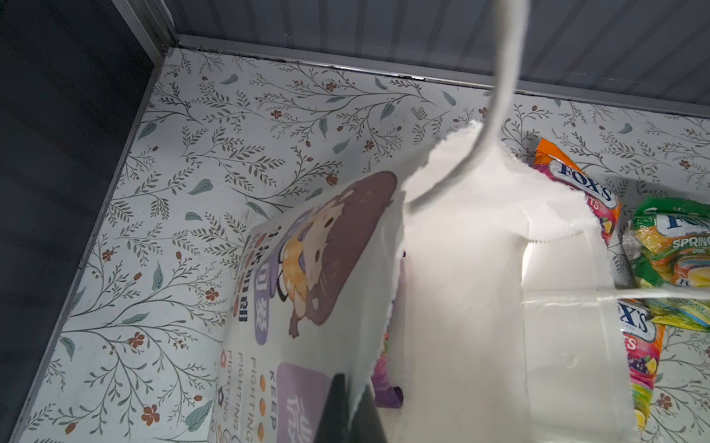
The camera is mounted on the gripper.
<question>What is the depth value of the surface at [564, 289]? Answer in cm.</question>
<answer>21.6</answer>
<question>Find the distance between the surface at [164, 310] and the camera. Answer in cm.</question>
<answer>36.2</answer>
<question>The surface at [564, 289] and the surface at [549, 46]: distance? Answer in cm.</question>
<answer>40.9</answer>
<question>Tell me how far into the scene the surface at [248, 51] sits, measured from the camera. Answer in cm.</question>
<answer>48.6</answer>
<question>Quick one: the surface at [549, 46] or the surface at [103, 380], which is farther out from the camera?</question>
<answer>surface at [549, 46]</answer>
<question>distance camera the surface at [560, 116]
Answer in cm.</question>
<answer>48.3</answer>
